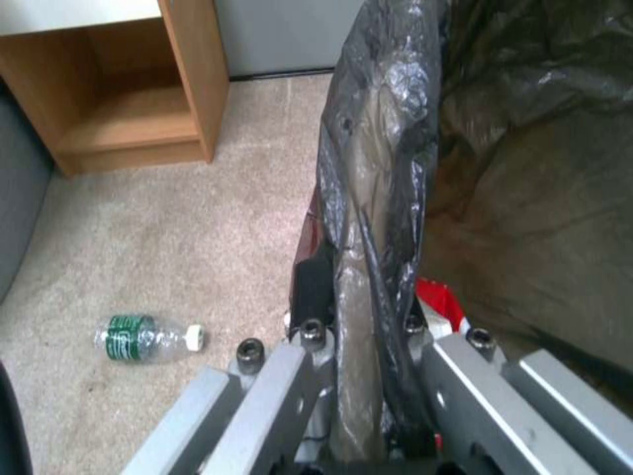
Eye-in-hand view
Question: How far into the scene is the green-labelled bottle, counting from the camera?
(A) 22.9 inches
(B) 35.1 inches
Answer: A

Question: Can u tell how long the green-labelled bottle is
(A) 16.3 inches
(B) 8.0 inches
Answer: B

